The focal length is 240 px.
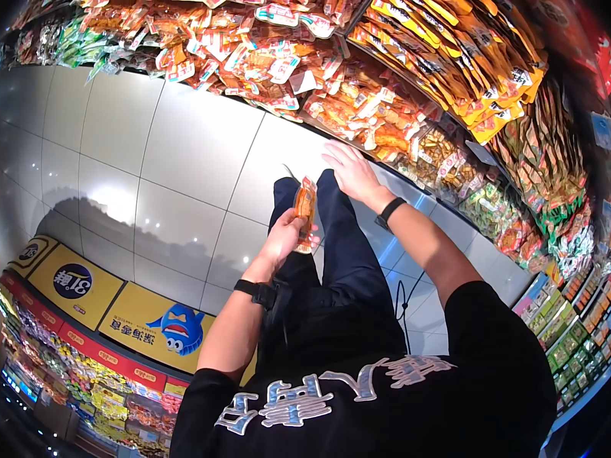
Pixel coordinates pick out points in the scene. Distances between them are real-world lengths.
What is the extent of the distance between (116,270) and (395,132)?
207.8 centimetres

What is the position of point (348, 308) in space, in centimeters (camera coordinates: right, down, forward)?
(10.1, 18.6, 52.2)

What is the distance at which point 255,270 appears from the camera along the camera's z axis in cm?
39.3

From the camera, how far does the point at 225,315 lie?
34.4 centimetres

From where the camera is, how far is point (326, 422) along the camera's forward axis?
16.7 cm

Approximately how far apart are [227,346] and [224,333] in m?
0.022

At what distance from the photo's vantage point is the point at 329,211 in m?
0.942

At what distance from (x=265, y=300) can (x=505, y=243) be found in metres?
1.002

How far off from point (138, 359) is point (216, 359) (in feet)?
4.486

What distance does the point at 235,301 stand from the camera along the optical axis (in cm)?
36.0

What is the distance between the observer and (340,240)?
0.704m

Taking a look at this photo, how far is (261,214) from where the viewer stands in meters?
1.255

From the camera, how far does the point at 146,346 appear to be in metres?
1.131

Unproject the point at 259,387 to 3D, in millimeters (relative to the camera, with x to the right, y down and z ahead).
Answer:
(-57, 201, 244)

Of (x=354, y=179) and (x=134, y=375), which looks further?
(x=134, y=375)

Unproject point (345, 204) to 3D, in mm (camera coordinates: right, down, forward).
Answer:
(168, -104, 972)

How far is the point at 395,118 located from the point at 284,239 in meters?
0.389

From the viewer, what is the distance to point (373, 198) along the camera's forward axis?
480mm

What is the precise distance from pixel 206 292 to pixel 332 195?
118.7 cm
